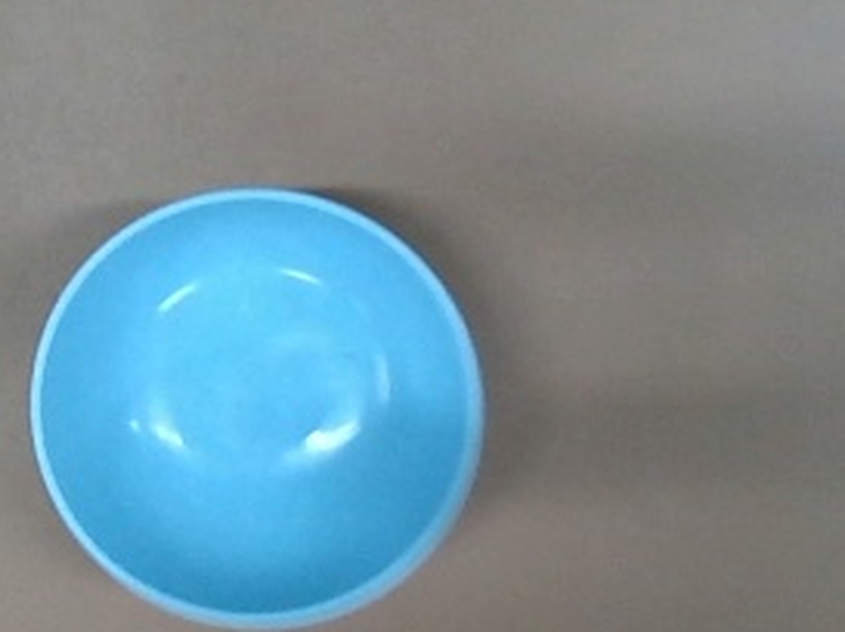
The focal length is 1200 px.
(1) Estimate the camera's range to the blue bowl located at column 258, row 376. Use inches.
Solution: It's roughly 15.2 inches from the lens.
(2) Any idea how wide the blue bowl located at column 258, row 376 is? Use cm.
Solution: Somewhere near 13.7 centimeters.
